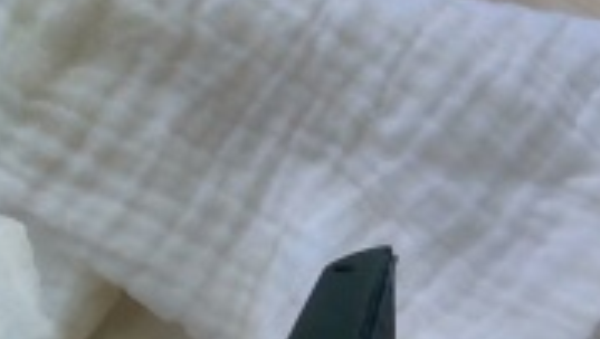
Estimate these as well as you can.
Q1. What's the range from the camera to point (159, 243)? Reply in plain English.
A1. Point (159, 243) sits about 0.174 m away.

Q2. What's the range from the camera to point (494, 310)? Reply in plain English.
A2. Point (494, 310) sits about 0.151 m away.

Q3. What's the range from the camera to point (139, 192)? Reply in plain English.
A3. Point (139, 192) sits about 0.175 m away.

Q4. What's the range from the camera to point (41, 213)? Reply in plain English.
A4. Point (41, 213) sits about 0.176 m away.

